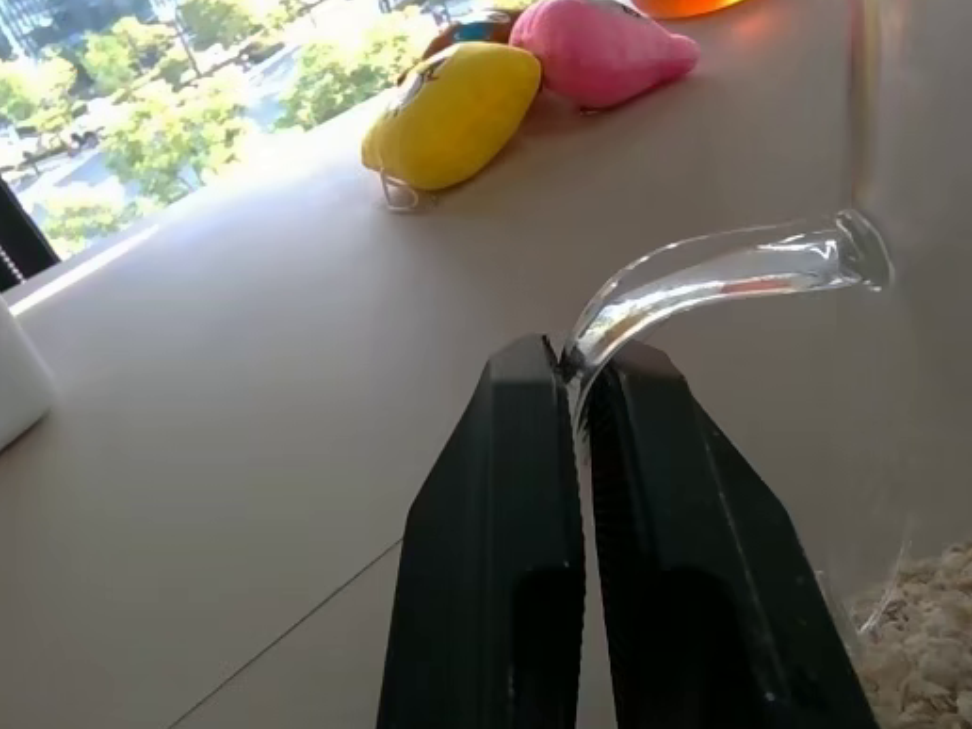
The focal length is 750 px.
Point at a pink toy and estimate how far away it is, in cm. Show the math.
Position in the image: (601, 48)
Endpoints: (523, 13), (659, 86)
Size in the image = √((659 − 523)² + (86 − 13)²) = 154 px
True size ≈ 8.3 cm
Distance from the camera = focal length × true size / size in the image = 750 × 8.3 / 154 = 40.4 cm
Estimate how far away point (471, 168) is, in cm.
37.4
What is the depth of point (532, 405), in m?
0.078
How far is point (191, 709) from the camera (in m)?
0.167
